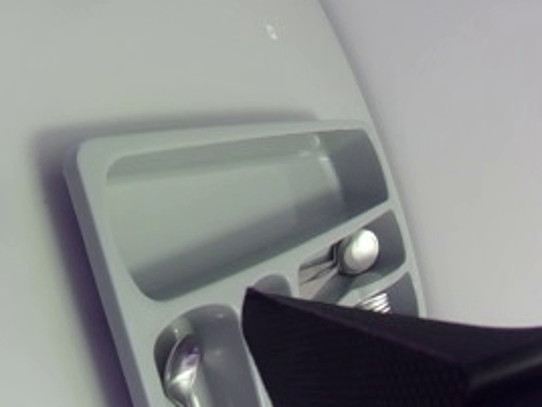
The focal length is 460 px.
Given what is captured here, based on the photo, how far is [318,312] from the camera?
0.290ft

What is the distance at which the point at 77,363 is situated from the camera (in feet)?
0.639

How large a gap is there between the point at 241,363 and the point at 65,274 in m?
0.106

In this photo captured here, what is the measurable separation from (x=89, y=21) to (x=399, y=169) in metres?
0.580

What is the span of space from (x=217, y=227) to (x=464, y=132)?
1.712 feet

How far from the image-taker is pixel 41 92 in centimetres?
21.8

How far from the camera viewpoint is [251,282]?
0.255m

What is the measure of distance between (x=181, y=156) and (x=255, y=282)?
0.086 meters

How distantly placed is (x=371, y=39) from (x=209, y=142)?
56.1cm

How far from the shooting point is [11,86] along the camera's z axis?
20.3cm

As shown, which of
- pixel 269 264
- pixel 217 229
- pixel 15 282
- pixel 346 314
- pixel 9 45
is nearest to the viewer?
pixel 346 314

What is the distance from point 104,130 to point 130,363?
134 mm

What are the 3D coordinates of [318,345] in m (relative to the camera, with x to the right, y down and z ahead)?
(0.011, 0.027, 0.087)

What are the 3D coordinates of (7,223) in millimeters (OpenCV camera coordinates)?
(-118, 10, 183)

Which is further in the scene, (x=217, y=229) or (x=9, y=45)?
(x=217, y=229)

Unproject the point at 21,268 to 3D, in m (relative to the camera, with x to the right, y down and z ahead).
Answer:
(-0.110, 0.031, 0.183)

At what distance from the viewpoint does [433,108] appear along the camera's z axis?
696 mm

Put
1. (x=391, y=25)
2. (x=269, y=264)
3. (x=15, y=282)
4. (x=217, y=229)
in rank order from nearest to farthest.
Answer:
1. (x=15, y=282)
2. (x=269, y=264)
3. (x=217, y=229)
4. (x=391, y=25)

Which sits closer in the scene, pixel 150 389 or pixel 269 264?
pixel 150 389

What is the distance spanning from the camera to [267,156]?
371 millimetres

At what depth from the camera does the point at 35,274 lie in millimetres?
188

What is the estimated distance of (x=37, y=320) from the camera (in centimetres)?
18.3
